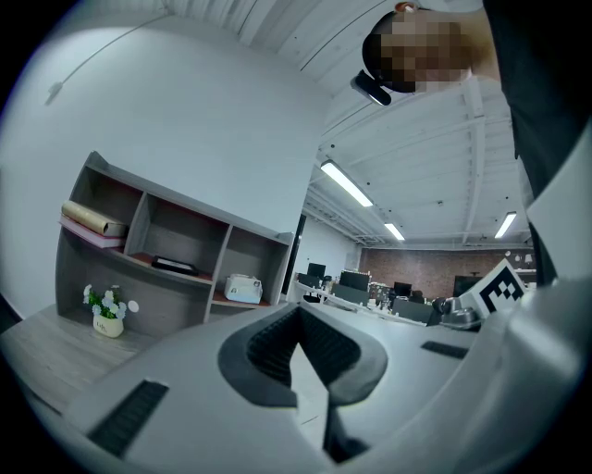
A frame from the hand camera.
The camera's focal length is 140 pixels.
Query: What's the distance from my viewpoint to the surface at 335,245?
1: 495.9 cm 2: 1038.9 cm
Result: 1
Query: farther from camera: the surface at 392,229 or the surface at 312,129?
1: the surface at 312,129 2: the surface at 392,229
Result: 2
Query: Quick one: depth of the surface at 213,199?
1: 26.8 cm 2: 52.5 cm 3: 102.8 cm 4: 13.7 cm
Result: 2
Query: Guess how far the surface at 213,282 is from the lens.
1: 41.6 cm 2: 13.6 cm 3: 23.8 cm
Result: 1
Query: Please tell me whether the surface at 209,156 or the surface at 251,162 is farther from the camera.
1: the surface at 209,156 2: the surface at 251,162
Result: 2
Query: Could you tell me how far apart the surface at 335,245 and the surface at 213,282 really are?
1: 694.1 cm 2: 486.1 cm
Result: 2
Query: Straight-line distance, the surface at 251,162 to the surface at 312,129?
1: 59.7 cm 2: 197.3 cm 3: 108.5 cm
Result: 1
